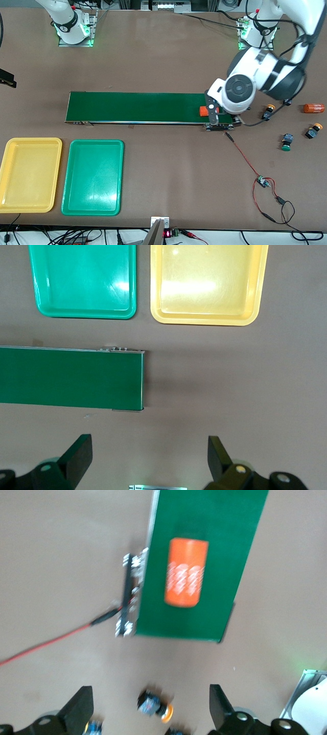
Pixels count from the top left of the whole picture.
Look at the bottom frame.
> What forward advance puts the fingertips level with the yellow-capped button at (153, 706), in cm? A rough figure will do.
24cm ahead.
